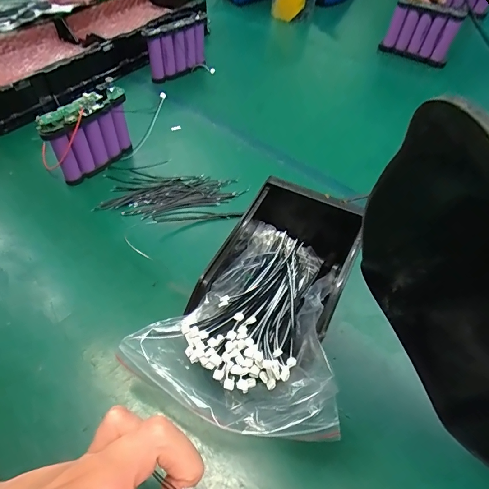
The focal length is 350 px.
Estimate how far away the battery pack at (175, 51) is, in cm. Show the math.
Endpoints: (205, 13), (154, 82)
Physical size ≈ 14.4 cm
Size in pixels = √((205 - 154)² + (82 - 13)²) = 86 px
Depth = focal length × physical size / size in pixels = 350 × 14.4 / 86 = 58.6 cm
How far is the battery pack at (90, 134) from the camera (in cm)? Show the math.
Endpoints: (40, 137), (124, 94)
Physical size ≈ 12.0 cm
Size in pixels = √((124 - 40)² + (137 - 94)²) = 94 px
Depth = focal length × physical size / size in pixels = 350 × 12.0 / 94 = 44.7 cm
